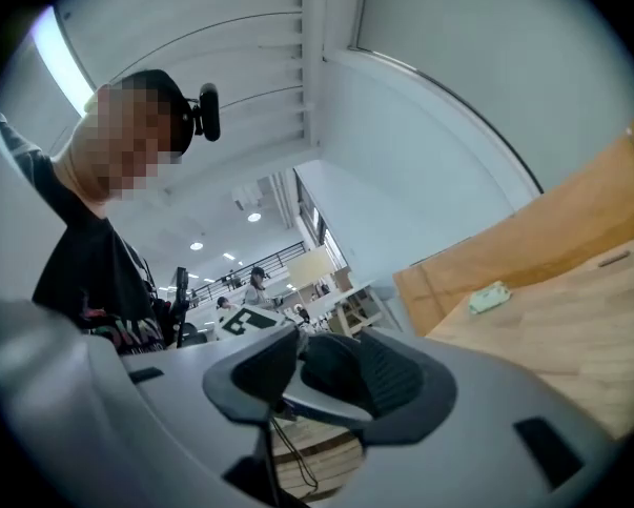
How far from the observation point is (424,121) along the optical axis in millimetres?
532

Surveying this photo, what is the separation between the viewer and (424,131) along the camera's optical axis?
22.30 inches

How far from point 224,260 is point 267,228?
150.6 cm

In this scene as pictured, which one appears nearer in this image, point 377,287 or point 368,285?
point 368,285

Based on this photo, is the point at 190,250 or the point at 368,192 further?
the point at 190,250

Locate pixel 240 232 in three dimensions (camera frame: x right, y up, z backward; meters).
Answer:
(-2.161, 0.580, -4.192)

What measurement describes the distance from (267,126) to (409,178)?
5.211 feet

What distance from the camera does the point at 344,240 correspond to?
7.343 feet

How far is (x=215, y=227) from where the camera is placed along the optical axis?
395.4 cm

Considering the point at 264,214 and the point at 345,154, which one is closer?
the point at 345,154

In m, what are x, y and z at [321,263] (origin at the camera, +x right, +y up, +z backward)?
(0.081, -0.185, -3.078)

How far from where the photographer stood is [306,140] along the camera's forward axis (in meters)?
1.71

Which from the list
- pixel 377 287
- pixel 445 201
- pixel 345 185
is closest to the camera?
pixel 445 201

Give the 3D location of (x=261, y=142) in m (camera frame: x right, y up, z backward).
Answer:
(-0.669, 1.306, -1.572)

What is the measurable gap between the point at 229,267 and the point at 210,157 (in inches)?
129.82

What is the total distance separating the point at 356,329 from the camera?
4.077 ft

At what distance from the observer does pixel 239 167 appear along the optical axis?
1.62 metres

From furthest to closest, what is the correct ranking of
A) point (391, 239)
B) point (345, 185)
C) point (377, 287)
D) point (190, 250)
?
1. point (190, 250)
2. point (377, 287)
3. point (345, 185)
4. point (391, 239)

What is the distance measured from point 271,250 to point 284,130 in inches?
128.92

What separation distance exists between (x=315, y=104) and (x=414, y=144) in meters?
1.17

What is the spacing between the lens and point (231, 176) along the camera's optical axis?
160.3cm

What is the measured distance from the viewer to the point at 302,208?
4.84 m

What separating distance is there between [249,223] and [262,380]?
4.69m
